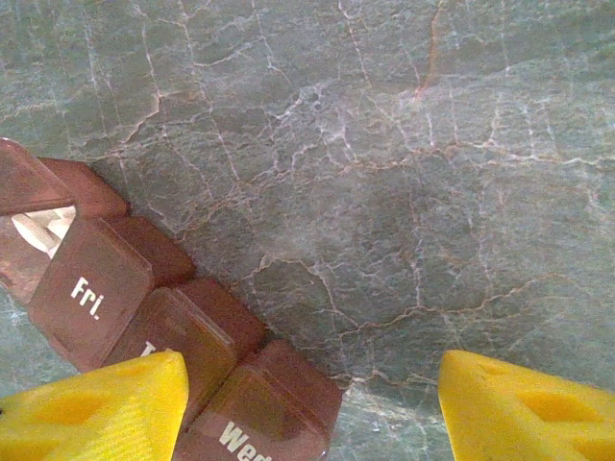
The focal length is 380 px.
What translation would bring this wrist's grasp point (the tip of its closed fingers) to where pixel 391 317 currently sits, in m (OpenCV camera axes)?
(0.021, -0.011, 0.008)

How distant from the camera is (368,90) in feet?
0.318

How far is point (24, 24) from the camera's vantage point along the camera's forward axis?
0.125 m

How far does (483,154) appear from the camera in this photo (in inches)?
3.59

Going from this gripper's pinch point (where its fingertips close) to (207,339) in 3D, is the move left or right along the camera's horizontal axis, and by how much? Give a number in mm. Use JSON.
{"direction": "left", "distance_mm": 26}

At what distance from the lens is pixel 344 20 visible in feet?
0.318

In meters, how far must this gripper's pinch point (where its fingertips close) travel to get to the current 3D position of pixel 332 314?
0.017

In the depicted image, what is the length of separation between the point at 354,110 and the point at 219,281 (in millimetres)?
63

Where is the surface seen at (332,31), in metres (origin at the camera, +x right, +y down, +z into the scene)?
(0.006, -0.052, 0.098)

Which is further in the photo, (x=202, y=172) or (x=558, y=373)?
(x=202, y=172)

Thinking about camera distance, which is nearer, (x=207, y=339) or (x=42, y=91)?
(x=207, y=339)

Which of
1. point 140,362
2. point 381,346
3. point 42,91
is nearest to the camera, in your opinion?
point 140,362

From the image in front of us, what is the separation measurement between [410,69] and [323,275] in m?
0.058

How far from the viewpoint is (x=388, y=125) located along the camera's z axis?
9.7 cm

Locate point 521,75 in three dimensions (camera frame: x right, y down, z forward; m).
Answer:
(0.049, -0.036, 0.087)

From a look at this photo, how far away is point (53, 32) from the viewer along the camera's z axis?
122 mm

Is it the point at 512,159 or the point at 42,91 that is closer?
the point at 512,159

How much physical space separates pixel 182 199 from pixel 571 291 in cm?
10.8

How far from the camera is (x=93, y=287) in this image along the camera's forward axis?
0.324 ft

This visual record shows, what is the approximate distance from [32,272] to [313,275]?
8.5 centimetres

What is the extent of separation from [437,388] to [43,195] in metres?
0.115

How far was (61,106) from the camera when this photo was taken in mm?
124

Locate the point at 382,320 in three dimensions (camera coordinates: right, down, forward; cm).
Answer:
(1.9, 2.5, 10.2)

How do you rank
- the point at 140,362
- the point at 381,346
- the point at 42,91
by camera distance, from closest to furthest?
the point at 140,362 < the point at 381,346 < the point at 42,91

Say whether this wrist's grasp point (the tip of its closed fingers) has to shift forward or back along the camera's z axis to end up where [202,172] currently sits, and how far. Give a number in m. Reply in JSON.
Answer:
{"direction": "forward", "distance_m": 0.019}

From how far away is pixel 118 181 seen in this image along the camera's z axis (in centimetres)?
12.1

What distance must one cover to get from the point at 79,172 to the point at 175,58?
4.5cm
